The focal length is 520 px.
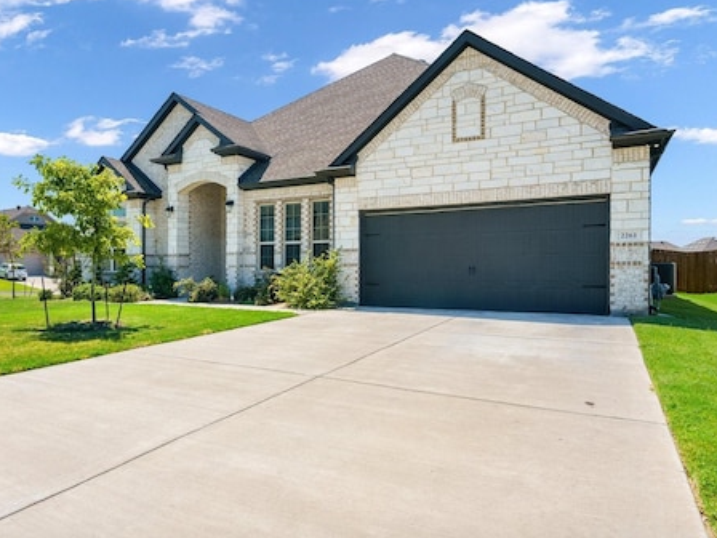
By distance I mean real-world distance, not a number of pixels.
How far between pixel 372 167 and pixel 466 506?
12294 mm

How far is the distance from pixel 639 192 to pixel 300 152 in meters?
9.95

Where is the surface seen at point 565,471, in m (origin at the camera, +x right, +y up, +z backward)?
(1.40, -1.38, -3.76)

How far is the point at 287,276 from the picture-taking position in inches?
601

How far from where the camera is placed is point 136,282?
1853 centimetres

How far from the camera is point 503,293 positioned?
13525mm

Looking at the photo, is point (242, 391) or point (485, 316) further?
point (485, 316)

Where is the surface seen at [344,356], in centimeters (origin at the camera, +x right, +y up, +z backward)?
(-21, -126, -761)

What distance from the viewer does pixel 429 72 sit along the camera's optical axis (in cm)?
1369

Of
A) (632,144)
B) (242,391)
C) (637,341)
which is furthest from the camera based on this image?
(632,144)

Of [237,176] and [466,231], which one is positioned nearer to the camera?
[466,231]

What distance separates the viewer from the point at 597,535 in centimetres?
295

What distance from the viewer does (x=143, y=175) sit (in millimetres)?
19544

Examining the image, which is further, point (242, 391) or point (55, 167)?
point (55, 167)

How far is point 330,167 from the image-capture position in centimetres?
1497

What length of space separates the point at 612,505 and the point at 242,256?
588 inches

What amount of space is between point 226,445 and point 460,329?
7074mm

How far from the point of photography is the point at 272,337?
368 inches

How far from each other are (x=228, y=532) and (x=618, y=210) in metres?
11.9

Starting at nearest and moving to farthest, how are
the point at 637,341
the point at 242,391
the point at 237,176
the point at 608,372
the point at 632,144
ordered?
1. the point at 242,391
2. the point at 608,372
3. the point at 637,341
4. the point at 632,144
5. the point at 237,176

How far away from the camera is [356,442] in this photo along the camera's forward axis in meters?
4.17

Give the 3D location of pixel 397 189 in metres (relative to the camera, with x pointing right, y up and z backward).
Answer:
(1.03, 2.17, -14.43)

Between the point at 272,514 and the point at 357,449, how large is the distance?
116cm
